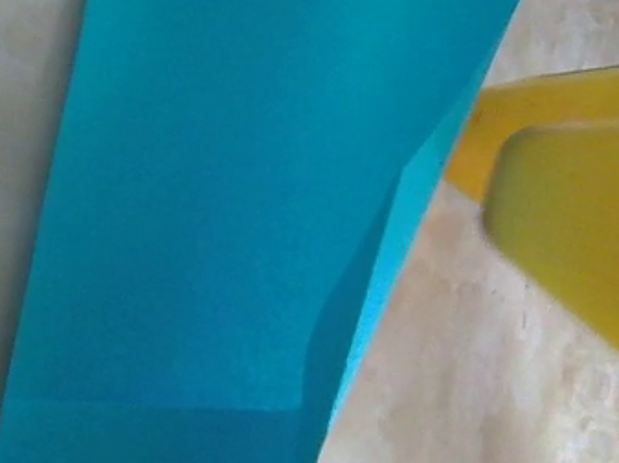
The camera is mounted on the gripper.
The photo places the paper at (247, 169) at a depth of 12.6 cm.
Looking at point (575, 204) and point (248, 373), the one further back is point (248, 373).
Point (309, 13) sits 13.6 cm from the camera.
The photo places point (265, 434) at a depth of 13.4 cm.
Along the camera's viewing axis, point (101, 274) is 10.3 cm out.
